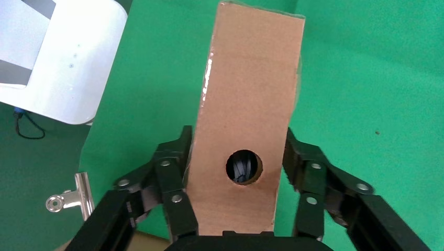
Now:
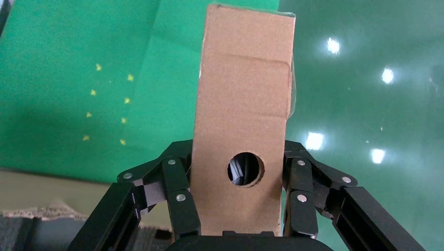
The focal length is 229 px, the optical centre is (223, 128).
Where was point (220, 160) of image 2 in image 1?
moved
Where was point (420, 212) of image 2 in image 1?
out of view
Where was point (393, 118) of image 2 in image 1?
out of view
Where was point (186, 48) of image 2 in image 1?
[338, 52]
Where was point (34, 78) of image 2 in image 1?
[140, 107]
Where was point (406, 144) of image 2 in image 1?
out of view
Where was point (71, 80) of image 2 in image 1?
[180, 108]
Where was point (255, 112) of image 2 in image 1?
moved
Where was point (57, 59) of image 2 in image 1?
[166, 81]
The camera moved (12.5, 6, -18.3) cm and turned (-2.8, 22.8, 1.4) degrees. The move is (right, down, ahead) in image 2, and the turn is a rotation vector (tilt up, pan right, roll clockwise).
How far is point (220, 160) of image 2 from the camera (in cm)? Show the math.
Match in image 1: it moved, so can't triangulate
Estimated depth ≈ 12.2 cm
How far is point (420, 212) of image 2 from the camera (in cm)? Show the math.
Match in image 1: out of view, so can't triangulate
Estimated depth ≈ 89.3 cm
